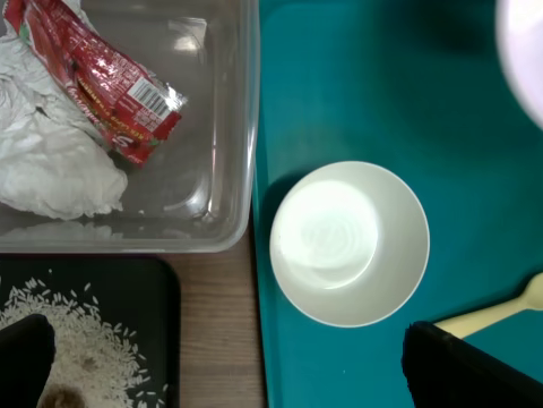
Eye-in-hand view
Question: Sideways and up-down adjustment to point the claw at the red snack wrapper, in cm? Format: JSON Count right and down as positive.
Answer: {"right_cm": -7.0, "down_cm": -2.1}

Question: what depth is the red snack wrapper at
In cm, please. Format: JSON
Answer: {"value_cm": 26.2}

